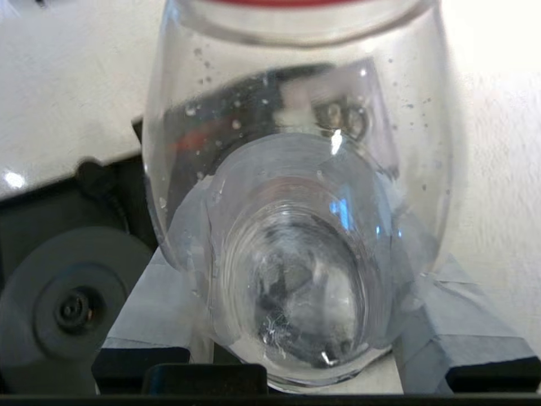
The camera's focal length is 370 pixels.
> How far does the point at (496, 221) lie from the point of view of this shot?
35 centimetres
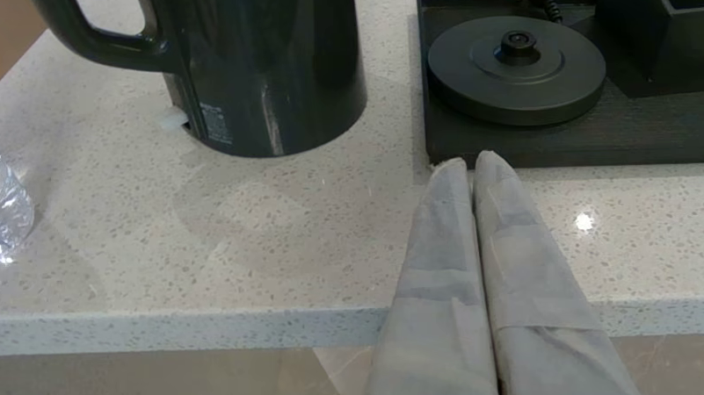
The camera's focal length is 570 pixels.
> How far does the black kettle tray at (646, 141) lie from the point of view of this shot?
39 centimetres
